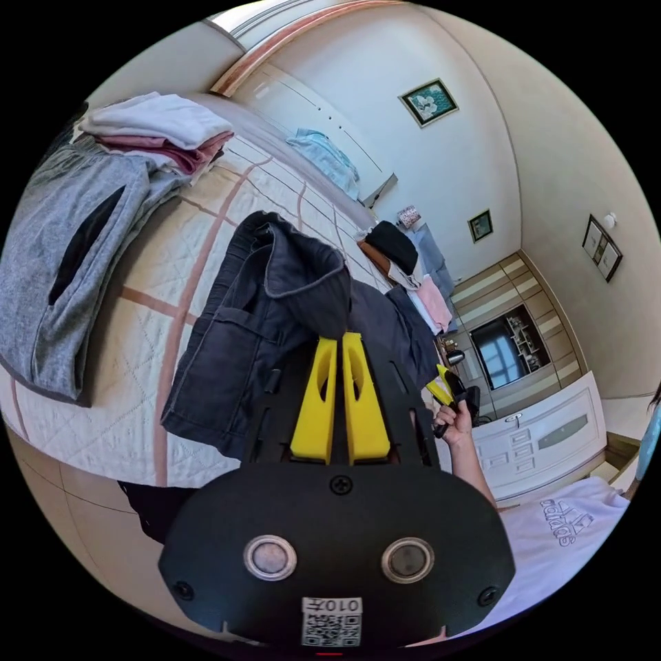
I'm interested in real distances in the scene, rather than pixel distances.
the point at (476, 285) ↔ the point at (383, 436) distance	4.8 m.
farther from camera (the point at (484, 247) vs the point at (476, 285))	The point at (476, 285).
farther from camera (the point at (479, 319) vs the point at (219, 286))	The point at (479, 319).
the point at (485, 277) z-depth	3.4 m.
the point at (438, 279) distance to camera	3.0 m.
the point at (485, 277) / the point at (438, 279) distance	1.6 m.
Distance (the point at (479, 319), the point at (484, 247))	1.5 m.
